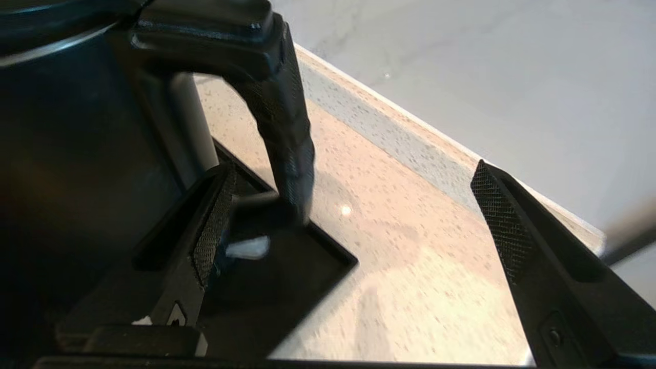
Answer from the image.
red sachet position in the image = not in the image
pixel of the kettle handle = (282, 118)
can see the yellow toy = no
straight-line distance pixel (293, 163) to pixel (609, 46) = 20 cm
